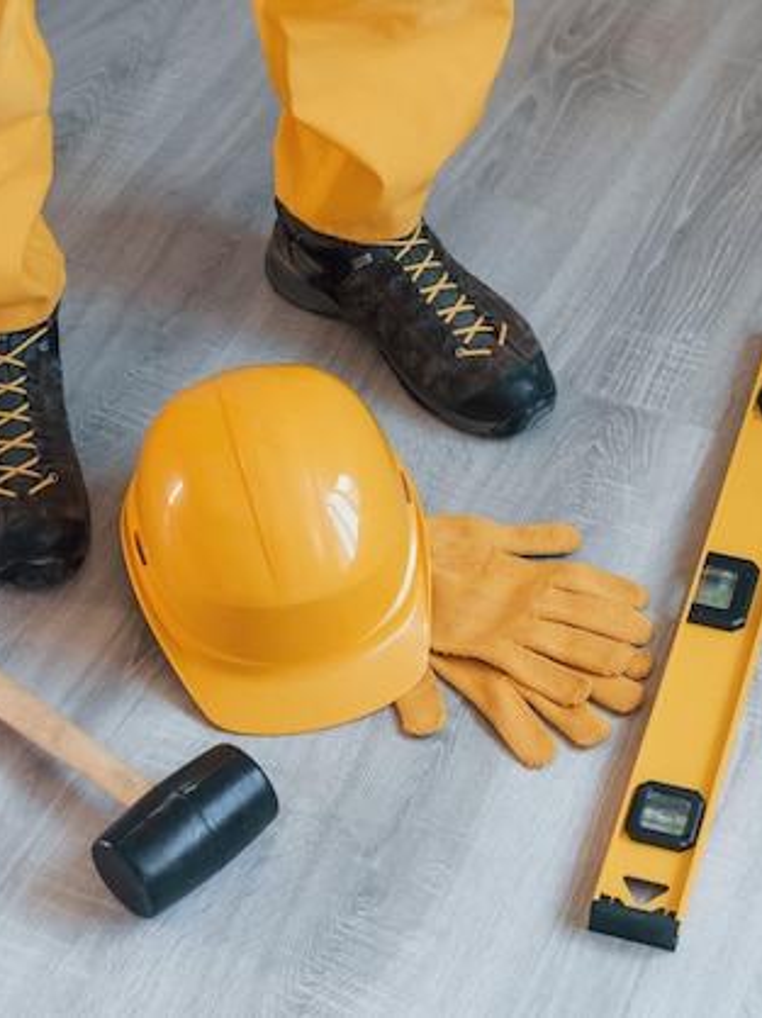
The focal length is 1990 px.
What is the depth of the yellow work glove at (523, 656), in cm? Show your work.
Edges: (395, 703), (642, 701)
Real size ≈ 22.9 cm
Apparent size = sqrt((642 - 395)^2 + (703 - 701)^2) = 247 px
Distance = focal length * real size / apparent size = 1990 * 22.9 / 247 = 184.5 cm
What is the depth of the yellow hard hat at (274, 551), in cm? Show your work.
Edges: (272, 364), (272, 737)
Real size ≈ 32.9 cm
Apparent size = 737 - 364 = 373 px
Distance = focal length * real size / apparent size = 1990 * 32.9 / 373 = 175.5 cm
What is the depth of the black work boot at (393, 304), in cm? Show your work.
Edges: (276, 200), (547, 411)
Real size ≈ 36.1 cm
Apparent size = sqrt((547 - 276)^2 + (411 - 200)^2) = 343 px
Distance = focal length * real size / apparent size = 1990 * 36.1 / 343 = 209.4 cm
